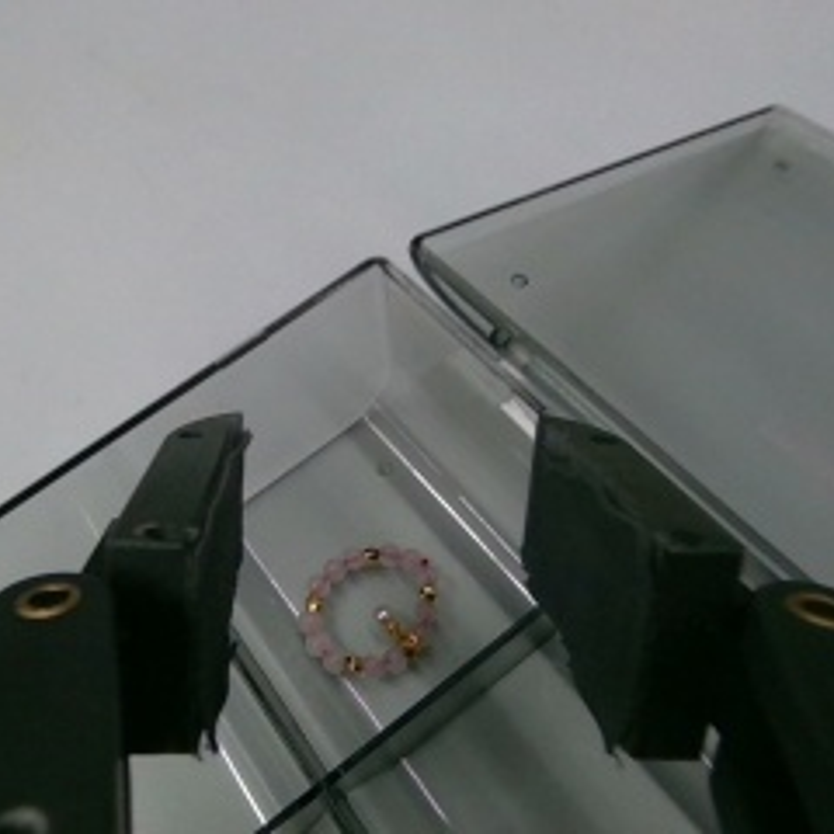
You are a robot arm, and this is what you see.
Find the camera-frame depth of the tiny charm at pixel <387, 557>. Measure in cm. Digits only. 15.4
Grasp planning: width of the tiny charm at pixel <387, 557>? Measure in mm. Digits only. 26
